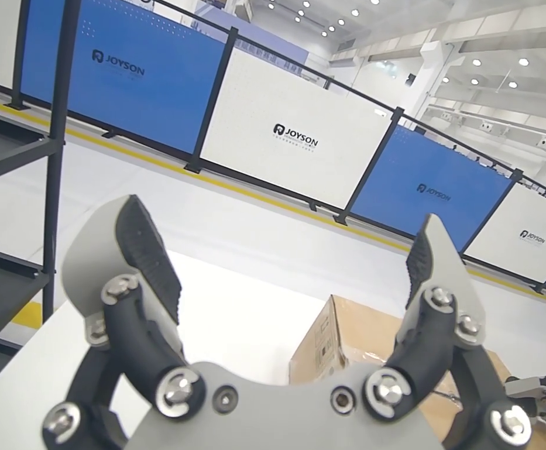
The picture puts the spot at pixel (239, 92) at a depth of 2.19 metres.
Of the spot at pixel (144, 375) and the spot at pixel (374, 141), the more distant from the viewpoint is the spot at pixel (374, 141).
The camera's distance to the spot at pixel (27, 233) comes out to 1.27 metres.
